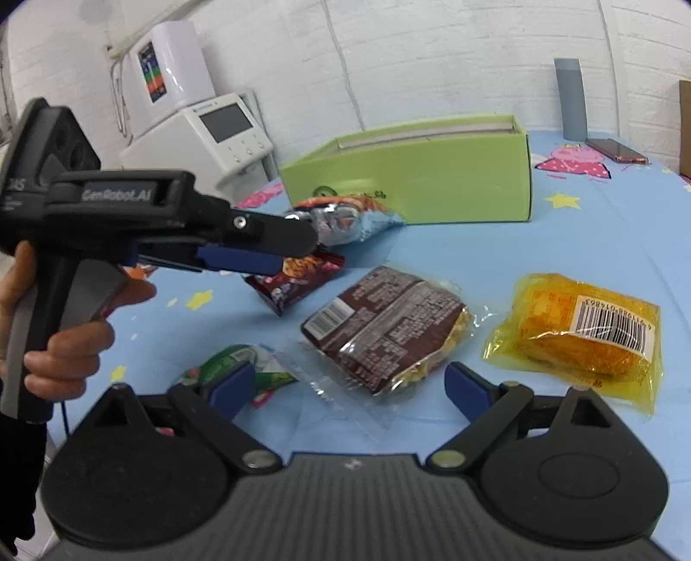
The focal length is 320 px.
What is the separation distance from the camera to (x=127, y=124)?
2.658 ft

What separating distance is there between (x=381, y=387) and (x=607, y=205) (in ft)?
1.101

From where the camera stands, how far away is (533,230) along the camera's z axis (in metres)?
0.277

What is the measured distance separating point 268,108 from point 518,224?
817mm

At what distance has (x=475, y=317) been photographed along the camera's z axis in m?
0.211

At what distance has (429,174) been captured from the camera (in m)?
0.303

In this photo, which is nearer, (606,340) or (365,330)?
(606,340)

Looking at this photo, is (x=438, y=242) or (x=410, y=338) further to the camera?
(x=438, y=242)

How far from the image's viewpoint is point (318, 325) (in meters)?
0.202

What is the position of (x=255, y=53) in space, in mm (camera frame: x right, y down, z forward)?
(-288, -670, 712)

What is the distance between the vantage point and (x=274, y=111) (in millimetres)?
818

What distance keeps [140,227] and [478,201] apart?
0.958ft

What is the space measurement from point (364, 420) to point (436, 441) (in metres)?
0.043

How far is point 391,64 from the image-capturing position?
64.8 centimetres

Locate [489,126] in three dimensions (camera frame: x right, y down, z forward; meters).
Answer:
(0.184, -0.222, 0.377)

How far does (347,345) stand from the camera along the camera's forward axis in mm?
183

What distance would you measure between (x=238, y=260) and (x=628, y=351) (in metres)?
0.240

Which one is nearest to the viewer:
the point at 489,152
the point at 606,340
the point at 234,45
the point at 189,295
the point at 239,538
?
the point at 239,538

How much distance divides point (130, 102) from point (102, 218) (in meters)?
0.988

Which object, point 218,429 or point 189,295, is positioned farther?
point 189,295

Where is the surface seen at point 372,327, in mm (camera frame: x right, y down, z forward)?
(10, 24, 188)

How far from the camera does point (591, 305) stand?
0.444ft

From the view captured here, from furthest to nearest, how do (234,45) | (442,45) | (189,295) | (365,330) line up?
1. (234,45)
2. (442,45)
3. (189,295)
4. (365,330)
